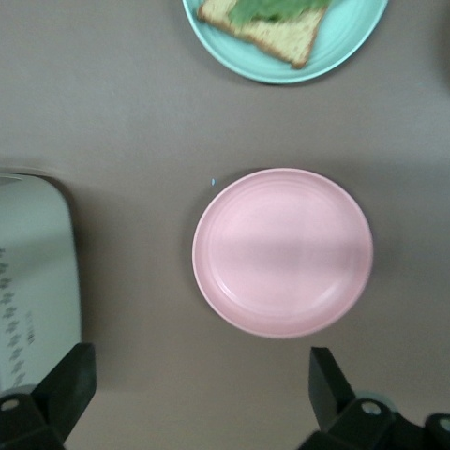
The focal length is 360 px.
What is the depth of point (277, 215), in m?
0.417
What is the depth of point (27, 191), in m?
0.356
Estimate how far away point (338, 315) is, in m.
0.430
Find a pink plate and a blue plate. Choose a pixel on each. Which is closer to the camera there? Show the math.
Pink plate: pixel (282, 252), depth ≈ 42.8 cm
Blue plate: pixel (349, 22), depth ≈ 35.6 cm
Depths: 35.6 < 42.8
Closer to the camera: blue plate
